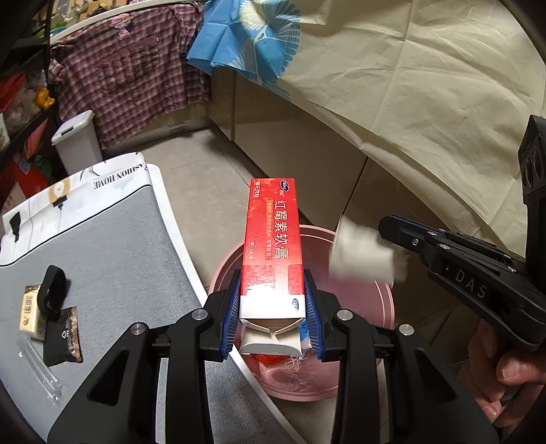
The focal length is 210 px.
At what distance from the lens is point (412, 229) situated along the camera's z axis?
0.121 metres

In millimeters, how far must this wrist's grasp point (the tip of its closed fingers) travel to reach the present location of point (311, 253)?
231

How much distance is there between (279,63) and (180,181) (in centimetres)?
63.1

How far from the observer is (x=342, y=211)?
450mm

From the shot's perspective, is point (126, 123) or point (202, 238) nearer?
point (202, 238)

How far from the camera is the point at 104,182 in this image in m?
0.285

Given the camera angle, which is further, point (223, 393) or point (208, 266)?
point (208, 266)

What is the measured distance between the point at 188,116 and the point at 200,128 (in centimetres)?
12.4

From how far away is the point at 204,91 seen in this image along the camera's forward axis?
86.2 cm

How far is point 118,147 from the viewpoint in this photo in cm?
82.9

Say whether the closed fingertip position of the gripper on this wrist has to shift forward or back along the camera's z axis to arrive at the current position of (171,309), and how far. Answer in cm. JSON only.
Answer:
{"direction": "forward", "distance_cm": 4.7}

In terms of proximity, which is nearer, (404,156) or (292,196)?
(292,196)

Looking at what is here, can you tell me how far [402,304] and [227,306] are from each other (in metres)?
0.430

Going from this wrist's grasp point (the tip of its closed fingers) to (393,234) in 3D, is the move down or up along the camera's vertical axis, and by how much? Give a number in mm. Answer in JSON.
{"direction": "up", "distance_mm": 26}

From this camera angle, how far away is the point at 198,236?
634mm

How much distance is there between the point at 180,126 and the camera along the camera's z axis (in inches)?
39.94

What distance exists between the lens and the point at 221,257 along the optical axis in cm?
59.7

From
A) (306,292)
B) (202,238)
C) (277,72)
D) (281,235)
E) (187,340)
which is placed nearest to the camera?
(187,340)

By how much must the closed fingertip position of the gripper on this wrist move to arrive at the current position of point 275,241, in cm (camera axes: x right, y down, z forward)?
(0.1, -2.3, -0.7)

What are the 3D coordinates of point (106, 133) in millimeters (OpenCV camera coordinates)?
(-814, -434, 714)

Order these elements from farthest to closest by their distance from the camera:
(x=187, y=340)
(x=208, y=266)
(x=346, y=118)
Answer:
1. (x=208, y=266)
2. (x=346, y=118)
3. (x=187, y=340)

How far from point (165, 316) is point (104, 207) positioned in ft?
0.715

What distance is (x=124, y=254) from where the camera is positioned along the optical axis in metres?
0.211

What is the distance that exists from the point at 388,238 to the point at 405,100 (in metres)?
0.190

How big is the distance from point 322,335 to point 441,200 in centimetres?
22.8

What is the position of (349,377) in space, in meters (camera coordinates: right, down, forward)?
(0.023, 0.046, 0.048)

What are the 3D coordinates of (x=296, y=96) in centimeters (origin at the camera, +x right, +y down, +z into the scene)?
(4.4, -23.7, 34.3)
